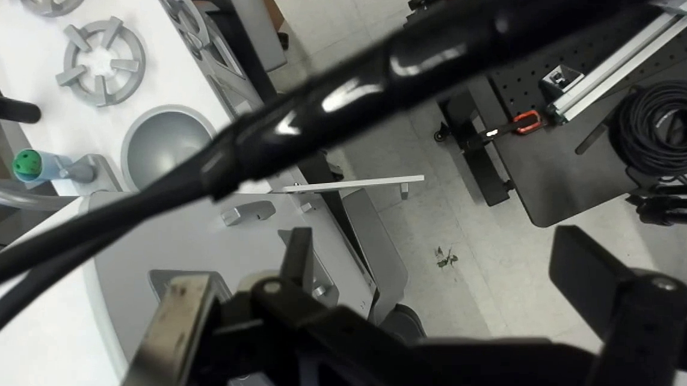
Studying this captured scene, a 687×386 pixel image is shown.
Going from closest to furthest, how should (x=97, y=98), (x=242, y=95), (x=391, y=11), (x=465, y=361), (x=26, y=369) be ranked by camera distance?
1. (x=465, y=361)
2. (x=26, y=369)
3. (x=97, y=98)
4. (x=242, y=95)
5. (x=391, y=11)

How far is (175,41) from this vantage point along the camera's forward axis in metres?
0.69

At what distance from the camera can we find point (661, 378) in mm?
74

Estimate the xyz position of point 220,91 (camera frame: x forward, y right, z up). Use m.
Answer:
(0.712, -0.196, 0.163)

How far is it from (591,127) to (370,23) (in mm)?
1004

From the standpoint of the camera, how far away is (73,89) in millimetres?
699

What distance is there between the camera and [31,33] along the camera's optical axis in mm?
719

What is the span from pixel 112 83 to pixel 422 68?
73.1 cm

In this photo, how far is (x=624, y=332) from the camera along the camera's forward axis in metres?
0.09

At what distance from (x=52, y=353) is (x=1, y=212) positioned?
1.73 metres

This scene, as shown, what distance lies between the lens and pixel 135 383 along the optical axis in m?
0.08

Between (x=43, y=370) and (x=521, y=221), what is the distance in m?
1.43

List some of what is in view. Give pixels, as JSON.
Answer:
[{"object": "thick black cable", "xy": [344, 100]}]

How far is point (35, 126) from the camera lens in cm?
72.0

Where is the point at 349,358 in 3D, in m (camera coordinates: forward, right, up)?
(0.082, 0.001, -0.031)

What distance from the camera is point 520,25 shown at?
75mm

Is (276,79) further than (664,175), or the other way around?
(276,79)

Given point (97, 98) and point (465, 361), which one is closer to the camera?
point (465, 361)
